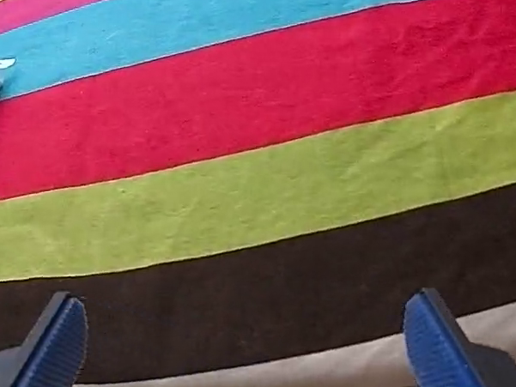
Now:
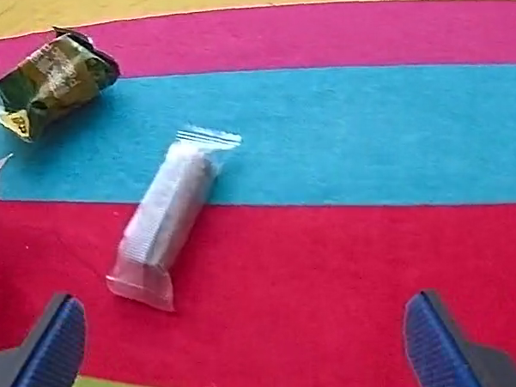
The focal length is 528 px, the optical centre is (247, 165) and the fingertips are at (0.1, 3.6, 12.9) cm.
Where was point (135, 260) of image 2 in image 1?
out of view
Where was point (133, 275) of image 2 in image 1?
out of view
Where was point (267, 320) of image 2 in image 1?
[18, 154]
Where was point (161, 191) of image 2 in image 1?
out of view
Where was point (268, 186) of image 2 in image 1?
[28, 83]
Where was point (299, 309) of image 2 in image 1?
[35, 144]
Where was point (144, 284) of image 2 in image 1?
out of view
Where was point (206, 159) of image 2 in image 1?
out of view
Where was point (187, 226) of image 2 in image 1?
out of view
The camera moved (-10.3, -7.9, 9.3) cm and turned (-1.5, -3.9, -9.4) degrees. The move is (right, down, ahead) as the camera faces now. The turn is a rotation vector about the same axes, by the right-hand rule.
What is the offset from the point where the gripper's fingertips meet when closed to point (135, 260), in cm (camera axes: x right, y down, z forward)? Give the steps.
In image 1: out of view, so can't triangulate
Depth by eye ≈ 17.0 cm
Right of the camera = (x - centre x) * depth / focal length = (135 - 247) * 17.0 / 528 = -3.6 cm
Down from the camera = (y - centre y) * depth / focal length = (260 - 165) * 17.0 / 528 = 3.1 cm
Offset = (right, down, depth) - fingertips = (-3.6, 3.1, 17.0) - (0.1, 3.6, 12.9) = (-3.7, -0.5, 4.1) cm
Between the fingers? no
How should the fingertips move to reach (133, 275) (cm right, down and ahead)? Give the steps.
In image 1: out of view, so can't triangulate
Depth by eye ≈ 17.1 cm
Right of the camera ≈ -3.8 cm
Down from the camera ≈ 3.7 cm
Offset = (right, down, depth) - fingertips = (-3.8, 3.7, 17.1) - (0.1, 3.6, 12.9) = (-3.9, 0.1, 4.2) cm
Between the fingers? no
